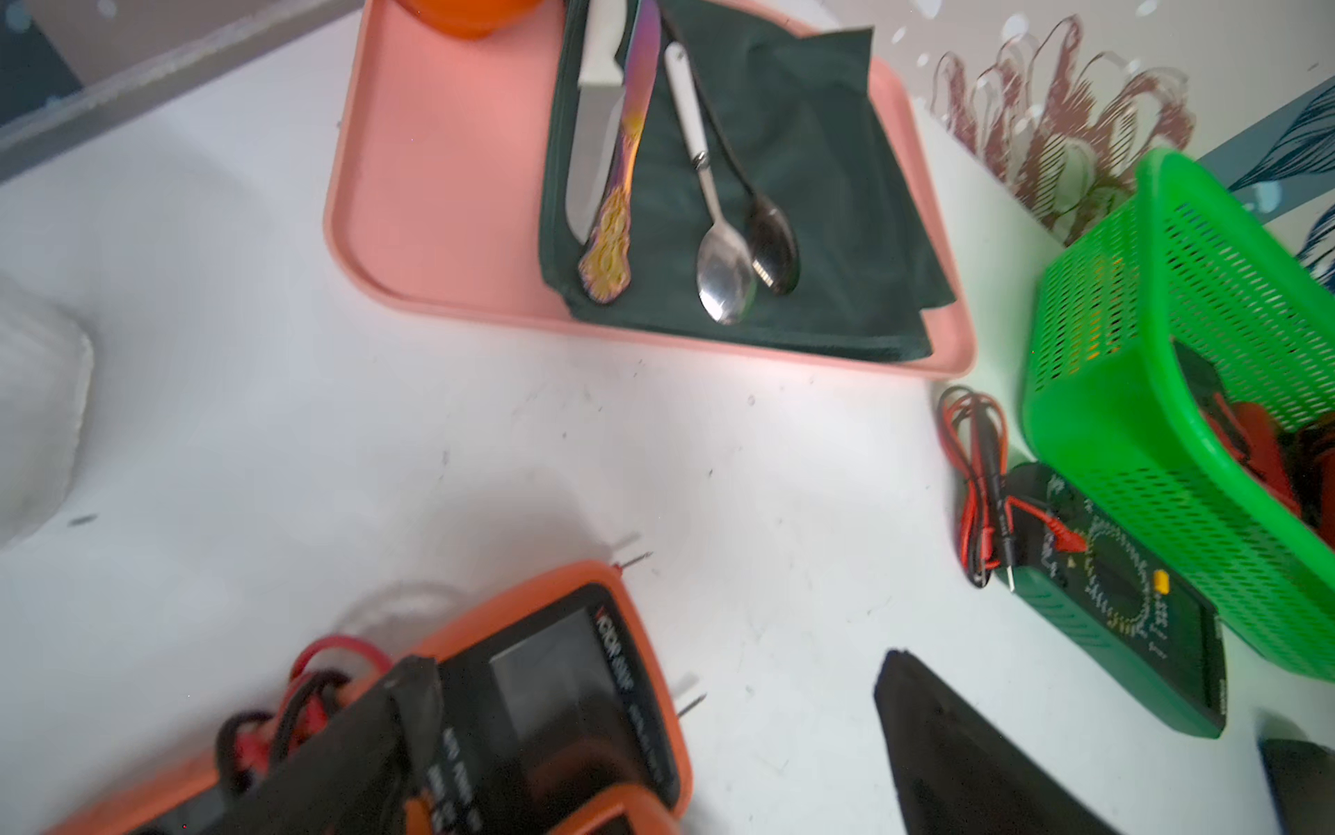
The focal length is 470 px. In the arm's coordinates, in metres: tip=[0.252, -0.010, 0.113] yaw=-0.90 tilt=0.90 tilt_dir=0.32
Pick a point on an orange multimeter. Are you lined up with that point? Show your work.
Orange multimeter: pixel (571, 679)
Spot straight below the gripper: (586, 645)
Gap right in the image ≈ -0.005 m
Gap up in the image ≈ -0.009 m
Image right, in the arm's axes = (cos(yaw), sin(yaw)) = (cos(-0.90), sin(-0.90)) = (0.622, -0.783)
Image up, in the arm's axes = (-sin(yaw), cos(yaw)) = (0.783, 0.622)
Move = gap right · image right + gap up · image up = -0.005 · (0.622, -0.783) + (-0.009) · (0.783, 0.622) = (-0.010, -0.002) m
Goal = tip + move = (0.252, -0.010) + (-0.010, -0.002) = (0.242, -0.012) m
Length of the move = √((-0.010)² + (-0.002)²) = 0.010 m
Lined up (within 0.02 m)? 0.010 < 0.02, so yes
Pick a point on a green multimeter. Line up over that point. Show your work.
Green multimeter: pixel (1113, 614)
Spot straight below the gripper: (586, 645)
Gap right in the image ≈ 0.312 m
Gap up in the image ≈ 0.001 m
Image right, in the arm's axes = (cos(yaw), sin(yaw)) = (cos(-0.90), sin(-0.90)) = (0.622, -0.783)
Image up, in the arm's axes = (-sin(yaw), cos(yaw)) = (0.783, 0.622)
Move = gap right · image right + gap up · image up = 0.312 · (0.622, -0.783) + 0.001 · (0.783, 0.622) = (0.195, -0.244) m
Goal = tip + move = (0.252, -0.010) + (0.195, -0.244) = (0.447, -0.254) m
Length of the move = √(0.195² + (-0.244)²) = 0.312 m
Lined up before moving (within 0.02 m)? 0.312 ≥ 0.02, so no
